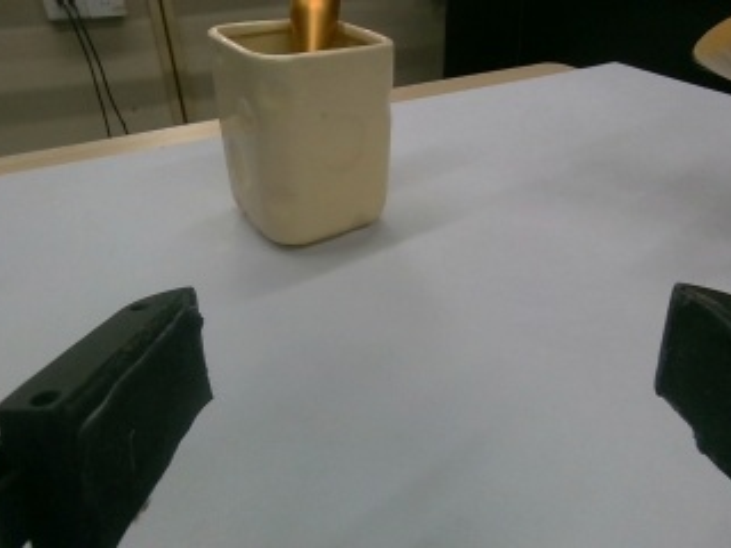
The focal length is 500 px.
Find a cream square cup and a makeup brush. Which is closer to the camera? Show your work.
Cream square cup: at (302, 101), depth ≈ 23.8 cm
Makeup brush: at (309, 28), depth ≈ 27.7 cm
Compare the depths: 23.8 < 27.7
Answer: cream square cup
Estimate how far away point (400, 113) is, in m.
0.48
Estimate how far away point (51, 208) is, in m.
0.32
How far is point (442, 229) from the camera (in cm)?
31.6
